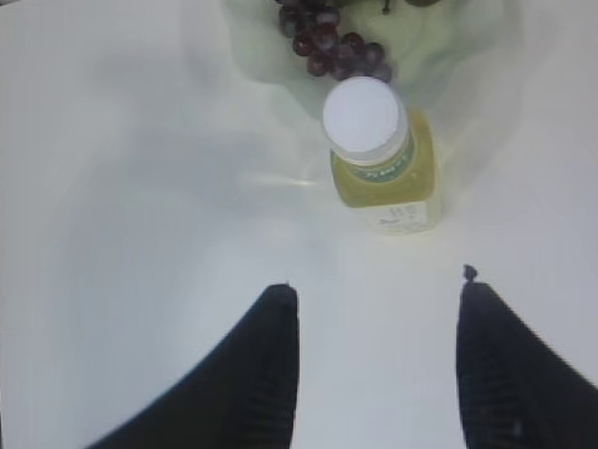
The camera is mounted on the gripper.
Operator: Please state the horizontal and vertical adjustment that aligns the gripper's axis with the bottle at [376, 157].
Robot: 0.2 cm right; 2.9 cm down
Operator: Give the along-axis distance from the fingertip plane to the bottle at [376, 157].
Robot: 17.6 cm
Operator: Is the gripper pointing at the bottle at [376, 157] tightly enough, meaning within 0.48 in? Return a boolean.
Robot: False
